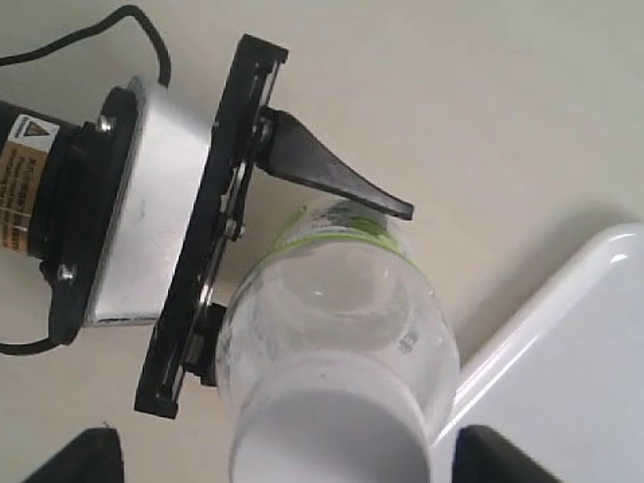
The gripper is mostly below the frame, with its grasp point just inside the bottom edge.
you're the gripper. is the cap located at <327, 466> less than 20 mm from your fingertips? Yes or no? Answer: Yes.
